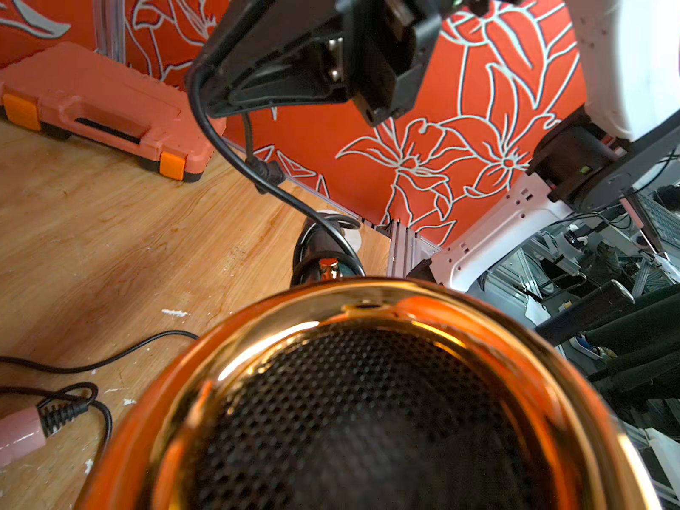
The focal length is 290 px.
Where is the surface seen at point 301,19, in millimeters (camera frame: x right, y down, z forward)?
(-15, -91, 118)

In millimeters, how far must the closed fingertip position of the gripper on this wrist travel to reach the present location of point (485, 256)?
366

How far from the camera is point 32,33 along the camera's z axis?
0.54m

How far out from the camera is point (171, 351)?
14.51 inches

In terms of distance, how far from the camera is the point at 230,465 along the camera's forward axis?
6.9 cm

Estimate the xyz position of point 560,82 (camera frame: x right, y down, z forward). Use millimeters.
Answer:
(432, -316, 506)

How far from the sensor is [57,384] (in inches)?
12.32

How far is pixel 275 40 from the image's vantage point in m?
0.12

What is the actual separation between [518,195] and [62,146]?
674 mm

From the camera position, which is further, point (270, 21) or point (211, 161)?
point (211, 161)

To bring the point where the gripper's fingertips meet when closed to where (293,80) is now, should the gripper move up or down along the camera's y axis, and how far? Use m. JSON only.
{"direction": "up", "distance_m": 0.129}

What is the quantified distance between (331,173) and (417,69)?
616 millimetres

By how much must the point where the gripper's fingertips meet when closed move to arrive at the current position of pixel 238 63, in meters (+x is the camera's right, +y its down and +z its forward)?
(-0.053, -0.125, 0.029)

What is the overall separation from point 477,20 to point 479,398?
0.64 metres

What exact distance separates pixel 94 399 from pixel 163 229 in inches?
9.21

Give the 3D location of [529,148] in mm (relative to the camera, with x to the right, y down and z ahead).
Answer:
(424, -223, 591)

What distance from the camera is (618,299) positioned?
0.60 metres

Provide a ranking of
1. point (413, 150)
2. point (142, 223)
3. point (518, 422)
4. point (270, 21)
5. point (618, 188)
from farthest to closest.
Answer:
point (413, 150)
point (142, 223)
point (618, 188)
point (270, 21)
point (518, 422)

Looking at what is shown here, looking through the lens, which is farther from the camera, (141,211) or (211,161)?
(211,161)

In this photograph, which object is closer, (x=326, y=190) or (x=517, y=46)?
(x=517, y=46)

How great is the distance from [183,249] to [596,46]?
1.728 feet

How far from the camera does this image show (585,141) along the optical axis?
29.8 centimetres

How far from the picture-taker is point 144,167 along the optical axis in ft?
1.70

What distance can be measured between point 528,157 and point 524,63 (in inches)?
7.35

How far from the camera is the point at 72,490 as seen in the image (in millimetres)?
276

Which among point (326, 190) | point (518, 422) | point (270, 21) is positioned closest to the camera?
point (518, 422)

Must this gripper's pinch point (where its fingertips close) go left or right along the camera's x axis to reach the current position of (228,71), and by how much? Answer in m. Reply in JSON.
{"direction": "left", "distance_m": 0.058}
